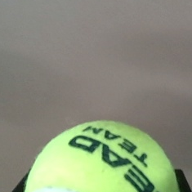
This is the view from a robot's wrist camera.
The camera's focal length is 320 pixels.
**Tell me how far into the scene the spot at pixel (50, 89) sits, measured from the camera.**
The camera is 30 cm from the spot at pixel (50, 89).

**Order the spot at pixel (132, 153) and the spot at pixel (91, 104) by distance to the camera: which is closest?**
It looks like the spot at pixel (132, 153) is nearer.

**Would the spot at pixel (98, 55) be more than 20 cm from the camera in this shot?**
Yes.

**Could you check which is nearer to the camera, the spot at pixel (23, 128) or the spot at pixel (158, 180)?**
I'd say the spot at pixel (158, 180).

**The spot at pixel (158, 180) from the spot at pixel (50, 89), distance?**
Around 19 cm.

